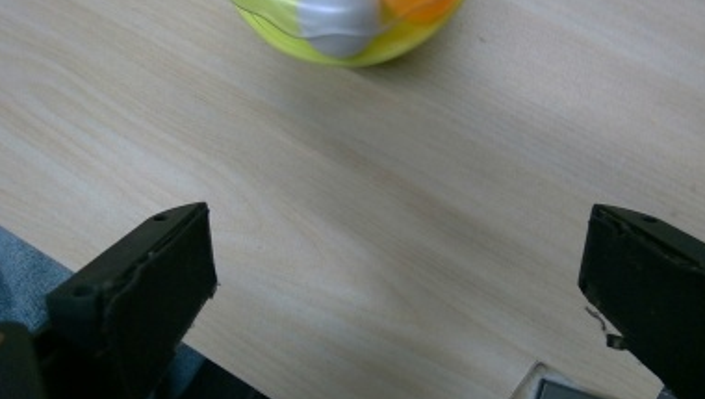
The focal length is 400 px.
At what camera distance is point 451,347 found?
0.161 metres

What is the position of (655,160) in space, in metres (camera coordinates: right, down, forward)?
(0.115, -0.015, 0.149)

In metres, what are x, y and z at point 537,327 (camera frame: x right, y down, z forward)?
(0.072, 0.050, 0.156)

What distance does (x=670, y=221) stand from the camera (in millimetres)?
148

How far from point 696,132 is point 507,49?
0.251ft

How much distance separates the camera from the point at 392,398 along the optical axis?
165mm

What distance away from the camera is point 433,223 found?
0.529 feet

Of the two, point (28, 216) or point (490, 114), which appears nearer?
point (490, 114)

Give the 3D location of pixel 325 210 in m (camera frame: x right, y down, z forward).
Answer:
(-0.011, 0.005, 0.167)

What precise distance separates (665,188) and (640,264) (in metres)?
0.099

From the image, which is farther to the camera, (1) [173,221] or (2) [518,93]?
(2) [518,93]

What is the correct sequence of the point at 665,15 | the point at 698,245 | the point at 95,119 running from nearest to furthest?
1. the point at 698,245
2. the point at 665,15
3. the point at 95,119

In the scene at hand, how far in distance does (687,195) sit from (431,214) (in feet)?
0.313

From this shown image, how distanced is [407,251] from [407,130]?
0.049 metres

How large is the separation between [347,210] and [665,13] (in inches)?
5.61

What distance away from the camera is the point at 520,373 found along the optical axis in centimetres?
15.7

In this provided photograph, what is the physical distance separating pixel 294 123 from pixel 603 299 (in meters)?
0.126

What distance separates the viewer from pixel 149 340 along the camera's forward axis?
0.070m

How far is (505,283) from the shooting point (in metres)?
0.157

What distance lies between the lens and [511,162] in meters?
0.156

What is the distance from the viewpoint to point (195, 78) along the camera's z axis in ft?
0.573

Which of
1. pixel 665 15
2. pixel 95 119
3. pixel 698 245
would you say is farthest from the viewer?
pixel 95 119

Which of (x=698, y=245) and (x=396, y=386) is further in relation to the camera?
(x=396, y=386)
